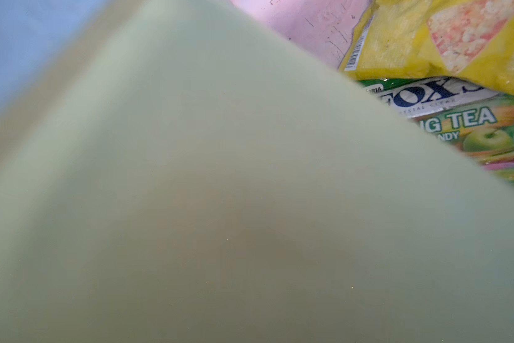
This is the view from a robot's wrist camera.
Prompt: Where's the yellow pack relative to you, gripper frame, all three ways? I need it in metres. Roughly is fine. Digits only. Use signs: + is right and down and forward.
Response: (0.14, -0.11, 0.10)

